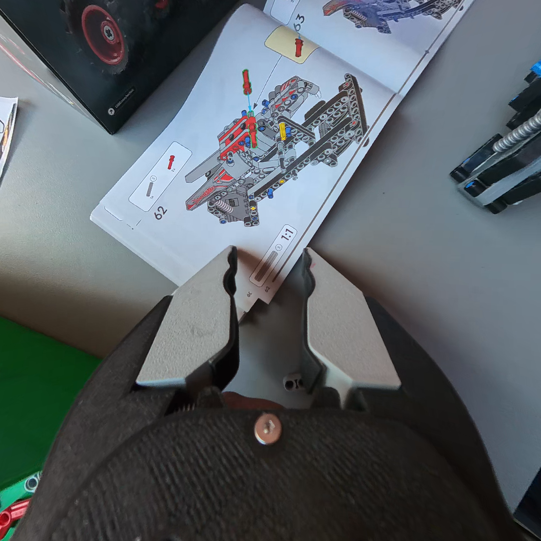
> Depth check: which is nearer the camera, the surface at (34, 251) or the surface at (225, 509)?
surface at (225, 509)
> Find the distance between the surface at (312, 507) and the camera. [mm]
40
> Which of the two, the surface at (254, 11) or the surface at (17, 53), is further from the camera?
surface at (254, 11)
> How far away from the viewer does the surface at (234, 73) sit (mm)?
160
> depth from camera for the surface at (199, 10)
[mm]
161
